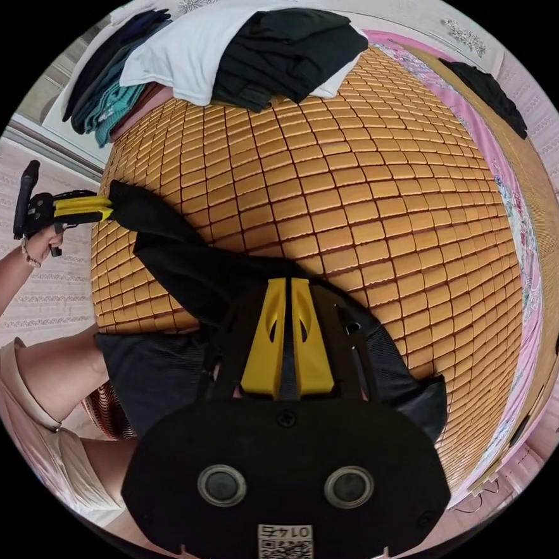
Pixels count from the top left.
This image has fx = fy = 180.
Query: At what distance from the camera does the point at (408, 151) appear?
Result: I'd say 6.4 inches.
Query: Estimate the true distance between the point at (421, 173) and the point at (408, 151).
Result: I get 1.5 inches.
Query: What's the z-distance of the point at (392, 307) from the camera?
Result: It's 6.6 inches away.
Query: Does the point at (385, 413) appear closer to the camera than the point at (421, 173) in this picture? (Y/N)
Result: Y
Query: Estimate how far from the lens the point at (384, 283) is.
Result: About 6.7 inches.
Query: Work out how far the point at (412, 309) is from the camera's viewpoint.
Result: It's 6.4 inches away.
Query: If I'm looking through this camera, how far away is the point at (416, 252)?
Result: 6.5 inches or so.
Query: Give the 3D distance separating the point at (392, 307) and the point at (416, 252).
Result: It comes to 2.7 inches.
